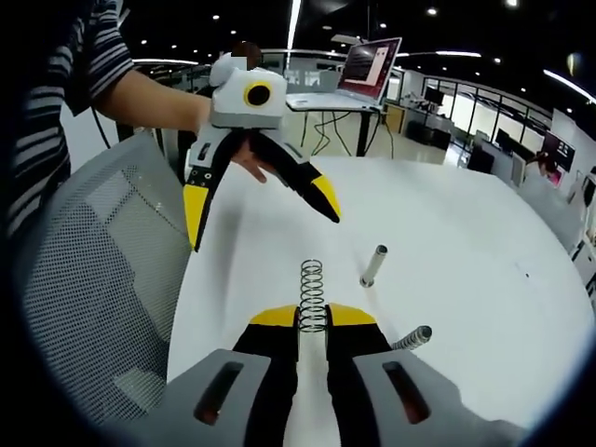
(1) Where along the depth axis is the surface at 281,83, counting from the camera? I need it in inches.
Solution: about 6.2 inches
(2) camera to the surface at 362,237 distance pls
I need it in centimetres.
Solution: about 27.2 centimetres
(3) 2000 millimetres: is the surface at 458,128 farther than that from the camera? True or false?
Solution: true
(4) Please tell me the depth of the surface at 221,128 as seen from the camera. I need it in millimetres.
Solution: about 173 millimetres
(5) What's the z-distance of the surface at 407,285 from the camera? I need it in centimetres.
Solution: about 20.8 centimetres
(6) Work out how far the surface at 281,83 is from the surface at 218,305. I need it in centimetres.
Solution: about 23.4 centimetres
